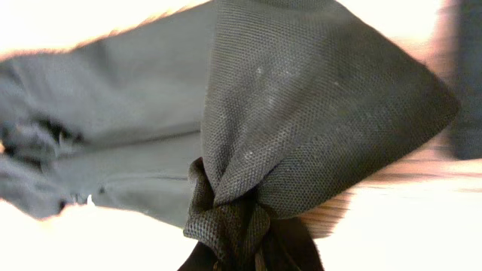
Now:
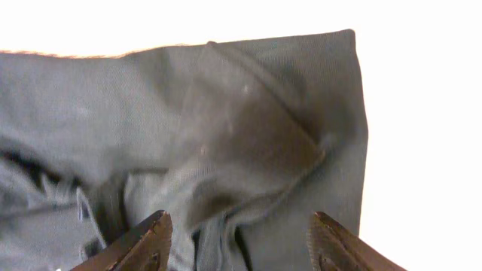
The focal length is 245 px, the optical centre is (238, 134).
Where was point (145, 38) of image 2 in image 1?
[98, 27]
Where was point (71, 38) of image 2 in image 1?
[61, 34]
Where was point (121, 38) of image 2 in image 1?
[86, 30]
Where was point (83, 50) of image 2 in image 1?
[70, 42]
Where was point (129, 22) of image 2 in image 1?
[87, 16]
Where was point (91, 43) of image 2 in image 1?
[72, 36]
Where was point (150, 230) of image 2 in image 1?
on the gripper
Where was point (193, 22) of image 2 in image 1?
[122, 11]
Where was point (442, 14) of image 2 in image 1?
out of view
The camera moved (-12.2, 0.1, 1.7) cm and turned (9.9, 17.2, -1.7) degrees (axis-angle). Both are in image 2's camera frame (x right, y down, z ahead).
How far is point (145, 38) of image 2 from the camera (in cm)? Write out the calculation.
Same point in image 1: (98, 27)
Lens distortion: small
Without the rotation = (98, 27) rotated by (-9.9, -17.2, 1.7) degrees = (-4, 49)
Shift in x = -4 − 145 = -149 px
Pixels from centre = -4 − 238 = -242 px
Depth = (focal length × move right − pixels from centre × move ahead) ÷ shift = (245 × (-12.2) − (-242) × 1.7) ÷ (-149) = (-2989 − (-411.4)) ÷ (-149) = -2577.6 ÷ (-149) = 17.3 cm
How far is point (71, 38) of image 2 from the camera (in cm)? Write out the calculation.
Same point in image 1: (61, 34)
Lens distortion: small
Without the rotation = (61, 34) rotated by (-9.9, -17.2, 1.7) degrees = (-63, 49)
Shift in x = -63 − 71 = -134 px
Pixels from centre = -63 − 238 = -301 px
Depth = (focal length × move right − pixels from centre × move ahead) ÷ shift = (245 × (-12.2) − (-301) × 1.7) ÷ (-134) = (-2989 − (-511.7)) ÷ (-134) = -2477.3 ÷ (-134) = 18.5 cm
